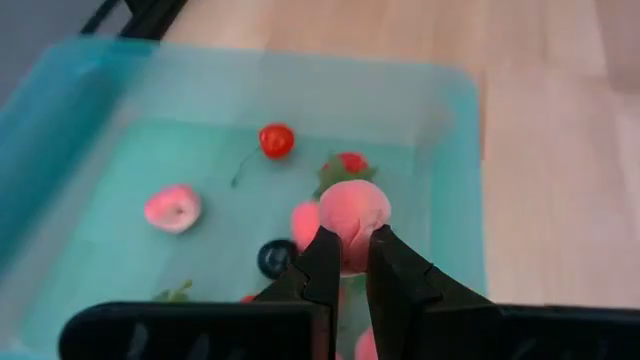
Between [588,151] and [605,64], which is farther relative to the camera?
[605,64]

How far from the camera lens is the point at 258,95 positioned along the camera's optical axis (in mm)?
229

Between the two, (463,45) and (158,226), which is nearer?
(158,226)

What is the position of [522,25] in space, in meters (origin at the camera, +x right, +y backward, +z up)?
(0.180, -0.290, 0.143)

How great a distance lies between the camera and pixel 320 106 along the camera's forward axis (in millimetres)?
224

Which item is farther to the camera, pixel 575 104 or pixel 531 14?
pixel 531 14

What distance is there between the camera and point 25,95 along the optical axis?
0.20m

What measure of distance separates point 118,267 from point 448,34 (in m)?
0.32

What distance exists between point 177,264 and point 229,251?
33mm

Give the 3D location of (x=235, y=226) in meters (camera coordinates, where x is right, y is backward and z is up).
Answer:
(-0.058, -0.213, -0.028)

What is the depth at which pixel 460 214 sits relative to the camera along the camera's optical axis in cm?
21.1

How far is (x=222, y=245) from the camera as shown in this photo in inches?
8.17

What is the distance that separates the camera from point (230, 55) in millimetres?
208

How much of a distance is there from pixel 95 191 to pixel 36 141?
46 mm

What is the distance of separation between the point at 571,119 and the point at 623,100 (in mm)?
47

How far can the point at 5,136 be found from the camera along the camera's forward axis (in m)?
0.19

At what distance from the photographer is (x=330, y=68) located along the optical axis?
201 millimetres

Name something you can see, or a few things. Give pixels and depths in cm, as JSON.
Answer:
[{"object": "dark berry", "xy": [274, 258], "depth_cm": 18.2}, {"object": "pinkish fruit", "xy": [354, 212], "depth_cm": 9.9}, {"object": "green-topped strawberry", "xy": [348, 162], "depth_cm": 19.8}]
